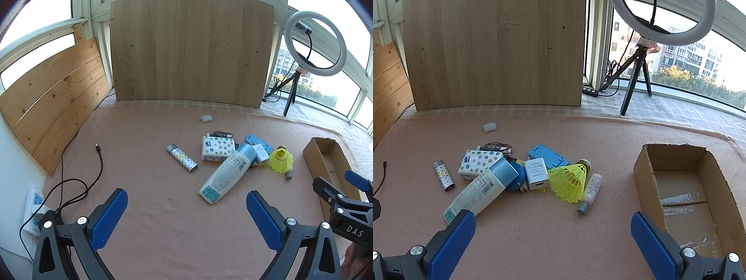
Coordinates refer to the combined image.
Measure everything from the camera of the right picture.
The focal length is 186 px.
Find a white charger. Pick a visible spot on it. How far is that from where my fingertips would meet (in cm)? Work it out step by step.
Where the fingertips would meet: pixel (553, 209), depth ≈ 12.9 cm
White charger: pixel (536, 173), depth ≈ 30.0 cm
Ahead = object depth - fingertip depth = 30.0 - 12.9 = 17.1 cm
Right of the fingertips ≈ -2.7 cm
Down from the fingertips ≈ -1.2 cm
Total distance = √(ahead² + right² + down²) = √(17.1² + (-2.7)² + (-1.2)²) = 17.4 cm
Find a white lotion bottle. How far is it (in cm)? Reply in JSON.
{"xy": [481, 190], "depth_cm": 26.1}
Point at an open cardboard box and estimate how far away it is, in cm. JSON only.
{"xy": [646, 172], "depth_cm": 26.2}
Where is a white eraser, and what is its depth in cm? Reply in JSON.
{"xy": [489, 127], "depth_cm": 40.6}
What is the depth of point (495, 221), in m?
0.267
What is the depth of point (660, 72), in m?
0.525
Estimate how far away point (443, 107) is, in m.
0.500
